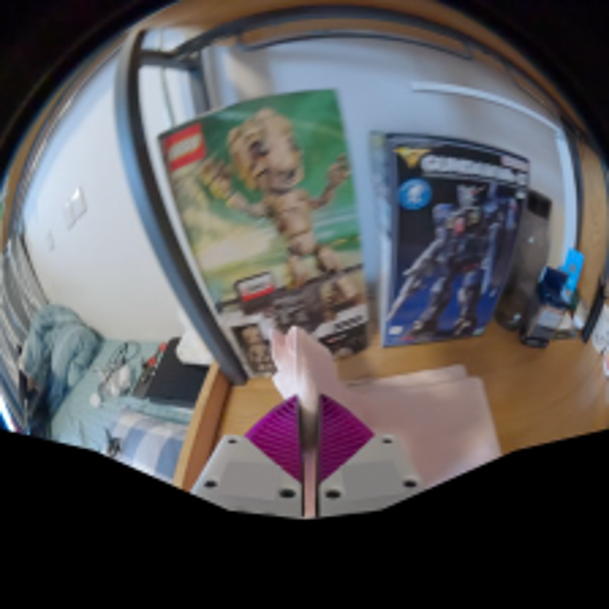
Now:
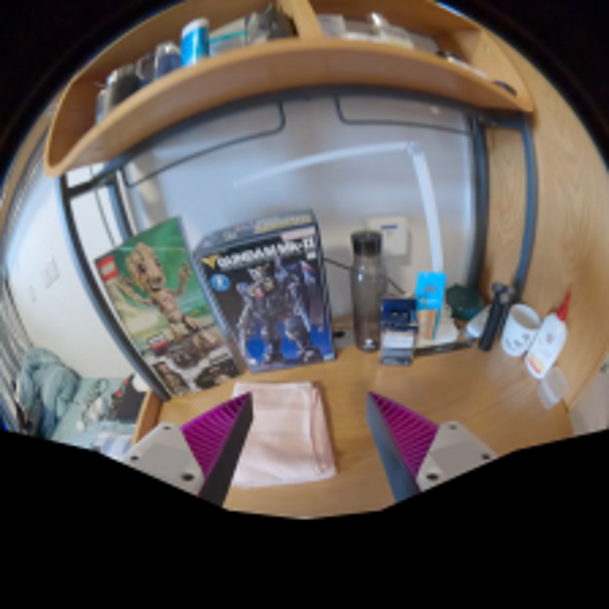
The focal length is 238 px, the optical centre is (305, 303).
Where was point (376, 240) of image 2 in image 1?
[549, 202]
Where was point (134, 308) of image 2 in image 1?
[224, 222]
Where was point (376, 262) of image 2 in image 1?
[545, 226]
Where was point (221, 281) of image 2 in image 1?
[418, 192]
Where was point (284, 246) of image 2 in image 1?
[502, 170]
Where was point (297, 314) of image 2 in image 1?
[484, 267]
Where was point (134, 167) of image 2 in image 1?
[230, 58]
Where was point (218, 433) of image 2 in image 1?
on the gripper
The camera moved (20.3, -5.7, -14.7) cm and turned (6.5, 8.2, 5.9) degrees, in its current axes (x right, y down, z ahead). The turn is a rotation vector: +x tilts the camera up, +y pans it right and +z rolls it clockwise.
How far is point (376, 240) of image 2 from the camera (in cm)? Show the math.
Match in image 1: (549, 202)
Lens distortion: too large to triangulate
Estimated depth ≈ 38.3 cm
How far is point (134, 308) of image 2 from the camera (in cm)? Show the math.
Match in image 1: (224, 222)
Lens distortion: too large to triangulate
Estimated depth ≈ 36.7 cm
